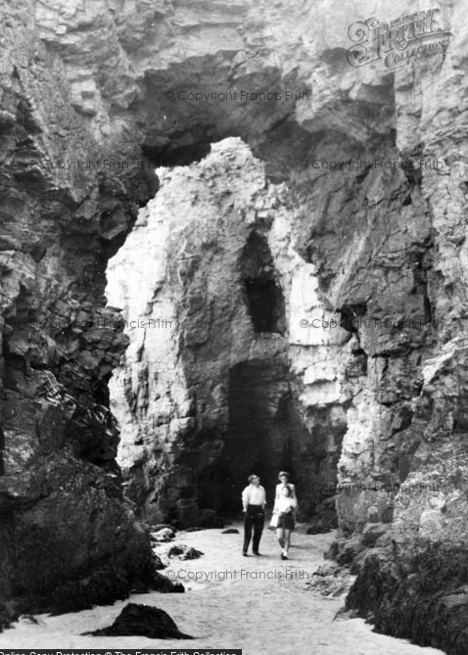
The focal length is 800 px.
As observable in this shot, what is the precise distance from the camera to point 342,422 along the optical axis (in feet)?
107

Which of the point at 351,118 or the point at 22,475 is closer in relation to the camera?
the point at 22,475

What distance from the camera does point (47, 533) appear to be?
14939mm

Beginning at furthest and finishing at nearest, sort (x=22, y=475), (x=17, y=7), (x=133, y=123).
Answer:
1. (x=133, y=123)
2. (x=17, y=7)
3. (x=22, y=475)

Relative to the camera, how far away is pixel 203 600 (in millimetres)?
15822

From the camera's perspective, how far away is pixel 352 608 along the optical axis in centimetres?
1400

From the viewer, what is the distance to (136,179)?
2066cm

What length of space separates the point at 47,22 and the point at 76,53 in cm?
96

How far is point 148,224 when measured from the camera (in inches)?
1486

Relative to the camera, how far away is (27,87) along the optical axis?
1727 centimetres

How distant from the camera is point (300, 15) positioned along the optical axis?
20.8 metres

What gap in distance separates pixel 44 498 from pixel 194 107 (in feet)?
38.4

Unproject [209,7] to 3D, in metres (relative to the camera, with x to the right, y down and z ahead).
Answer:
(-0.65, -8.37, 20.90)

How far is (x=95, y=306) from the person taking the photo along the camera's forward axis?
19.8 meters

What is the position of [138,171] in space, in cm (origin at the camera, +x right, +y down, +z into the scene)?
(-247, -402, 2068)

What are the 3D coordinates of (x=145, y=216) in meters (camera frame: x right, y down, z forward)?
(-4.23, -5.28, 38.21)

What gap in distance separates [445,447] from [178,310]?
71.4 feet

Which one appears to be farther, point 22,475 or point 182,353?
point 182,353

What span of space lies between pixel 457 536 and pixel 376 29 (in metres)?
12.2

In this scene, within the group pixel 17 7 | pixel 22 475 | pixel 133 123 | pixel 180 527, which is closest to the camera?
pixel 22 475

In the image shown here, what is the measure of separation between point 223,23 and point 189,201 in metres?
15.8

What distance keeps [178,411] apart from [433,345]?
1610cm

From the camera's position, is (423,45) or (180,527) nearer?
(423,45)
